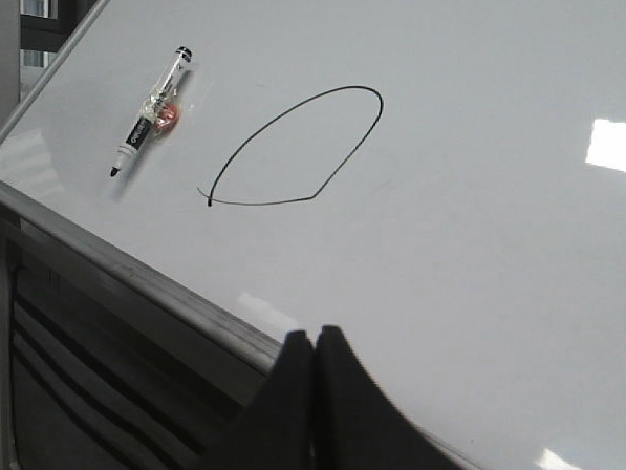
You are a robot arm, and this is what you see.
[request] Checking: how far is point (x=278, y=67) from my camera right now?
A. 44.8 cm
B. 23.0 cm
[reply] A
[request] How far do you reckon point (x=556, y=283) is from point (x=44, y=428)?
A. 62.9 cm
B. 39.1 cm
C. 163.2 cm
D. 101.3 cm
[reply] A
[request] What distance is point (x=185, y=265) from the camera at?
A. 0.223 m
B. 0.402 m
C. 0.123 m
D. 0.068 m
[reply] B
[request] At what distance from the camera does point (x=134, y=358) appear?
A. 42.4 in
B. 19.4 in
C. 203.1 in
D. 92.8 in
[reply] B
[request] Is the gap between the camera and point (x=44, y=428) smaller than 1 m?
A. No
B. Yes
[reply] B
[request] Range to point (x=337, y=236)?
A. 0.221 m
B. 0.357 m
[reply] B
